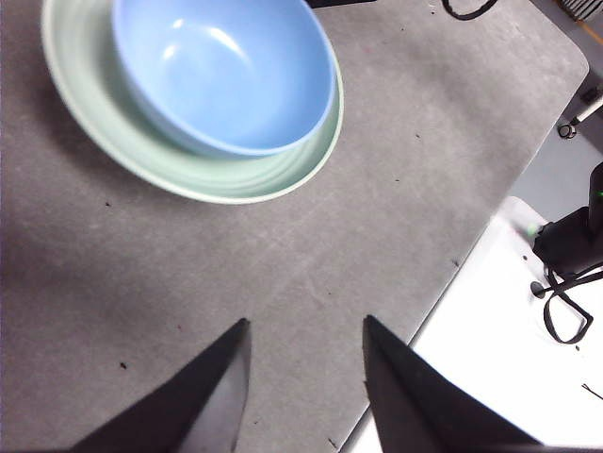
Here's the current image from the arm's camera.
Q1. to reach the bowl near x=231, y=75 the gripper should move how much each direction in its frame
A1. left by 6.7 centimetres, up by 6.4 centimetres, forward by 28.0 centimetres

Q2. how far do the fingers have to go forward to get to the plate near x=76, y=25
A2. 24.3 centimetres

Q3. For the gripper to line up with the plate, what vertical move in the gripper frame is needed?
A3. up by 9.9 centimetres

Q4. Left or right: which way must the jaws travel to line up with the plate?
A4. left

